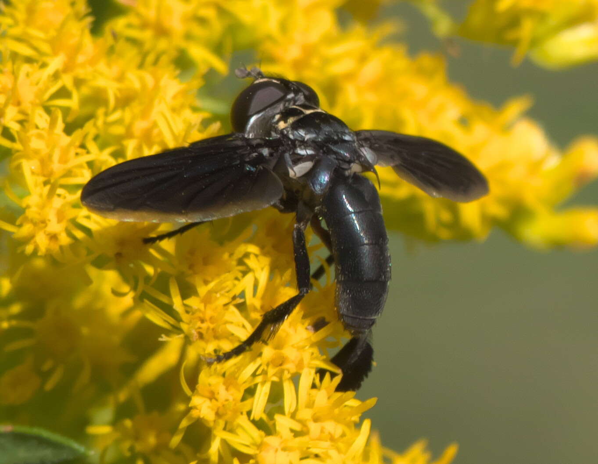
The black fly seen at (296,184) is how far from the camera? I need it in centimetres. 6.0
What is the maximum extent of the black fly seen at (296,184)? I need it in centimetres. 1.7
